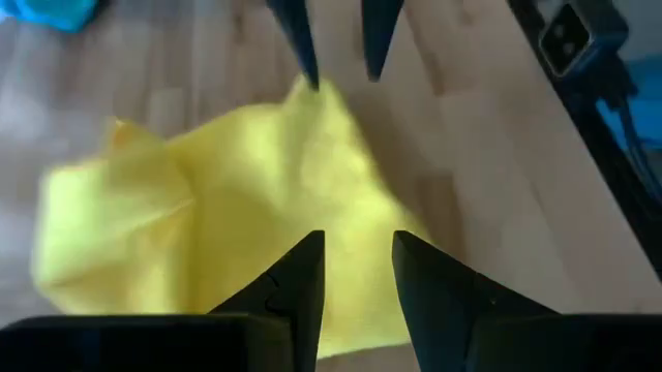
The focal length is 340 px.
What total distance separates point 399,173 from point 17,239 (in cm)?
32.3

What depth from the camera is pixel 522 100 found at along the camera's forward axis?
0.272 meters

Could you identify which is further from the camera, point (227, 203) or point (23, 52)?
point (23, 52)

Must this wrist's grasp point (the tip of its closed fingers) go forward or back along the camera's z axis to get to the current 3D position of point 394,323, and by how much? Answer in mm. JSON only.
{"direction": "forward", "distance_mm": 87}

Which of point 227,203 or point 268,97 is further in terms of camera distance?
point 268,97

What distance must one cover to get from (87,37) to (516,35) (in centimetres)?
45.3

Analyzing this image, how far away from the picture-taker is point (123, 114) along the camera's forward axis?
322mm

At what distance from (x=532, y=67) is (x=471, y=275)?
281mm

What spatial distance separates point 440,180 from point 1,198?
382 mm

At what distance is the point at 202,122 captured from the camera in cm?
30.5

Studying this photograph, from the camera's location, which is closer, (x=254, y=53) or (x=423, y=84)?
(x=423, y=84)

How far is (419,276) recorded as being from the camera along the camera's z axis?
0.082 metres

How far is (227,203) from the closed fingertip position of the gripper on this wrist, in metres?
0.152

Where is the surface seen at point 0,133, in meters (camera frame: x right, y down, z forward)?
(-0.333, -0.055, 0.332)

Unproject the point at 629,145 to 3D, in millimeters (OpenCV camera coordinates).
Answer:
(210, -31, 235)

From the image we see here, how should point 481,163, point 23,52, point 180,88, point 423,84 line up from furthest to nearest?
1. point 23,52
2. point 180,88
3. point 423,84
4. point 481,163

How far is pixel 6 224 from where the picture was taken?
28.7 centimetres

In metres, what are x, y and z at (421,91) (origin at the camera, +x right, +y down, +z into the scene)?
(0.076, -0.084, 0.288)

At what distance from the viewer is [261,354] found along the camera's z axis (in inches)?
1.56

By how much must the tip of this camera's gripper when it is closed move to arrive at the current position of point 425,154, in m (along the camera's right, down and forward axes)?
(0.062, -0.046, 0.154)

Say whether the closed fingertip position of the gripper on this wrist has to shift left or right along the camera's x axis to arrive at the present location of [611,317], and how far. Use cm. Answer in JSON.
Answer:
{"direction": "right", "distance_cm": 2.0}

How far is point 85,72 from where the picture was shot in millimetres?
353

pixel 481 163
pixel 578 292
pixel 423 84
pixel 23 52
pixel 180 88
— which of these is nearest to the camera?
pixel 578 292

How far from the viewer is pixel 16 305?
25.5 cm

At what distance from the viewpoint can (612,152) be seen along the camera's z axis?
0.244 m

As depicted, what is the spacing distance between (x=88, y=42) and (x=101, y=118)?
0.389 feet

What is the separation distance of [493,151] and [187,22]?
1.117 ft
